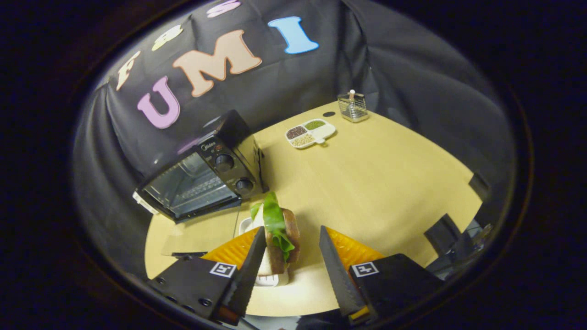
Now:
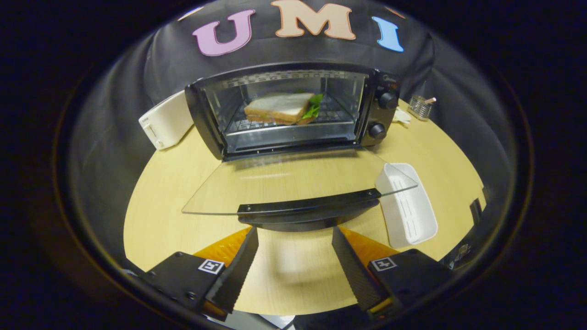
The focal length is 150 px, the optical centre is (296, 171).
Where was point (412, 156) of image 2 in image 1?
[311, 190]
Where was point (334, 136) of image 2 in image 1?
[226, 196]
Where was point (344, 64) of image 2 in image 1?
[179, 156]
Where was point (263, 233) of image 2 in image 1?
hidden
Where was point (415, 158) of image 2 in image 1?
[315, 191]
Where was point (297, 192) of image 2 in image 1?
[206, 241]
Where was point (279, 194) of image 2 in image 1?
[199, 242]
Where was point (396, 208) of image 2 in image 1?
hidden
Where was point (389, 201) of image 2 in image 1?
hidden
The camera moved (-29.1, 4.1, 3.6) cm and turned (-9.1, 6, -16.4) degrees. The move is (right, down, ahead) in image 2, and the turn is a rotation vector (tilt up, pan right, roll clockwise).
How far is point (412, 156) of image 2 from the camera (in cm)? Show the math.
In image 1: (311, 190)
Lens distortion: too large to triangulate
Depth ≈ 28.9 cm
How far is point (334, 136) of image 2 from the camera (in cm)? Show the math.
In image 1: (226, 196)
Lens distortion: too large to triangulate
Depth ≈ 27.6 cm
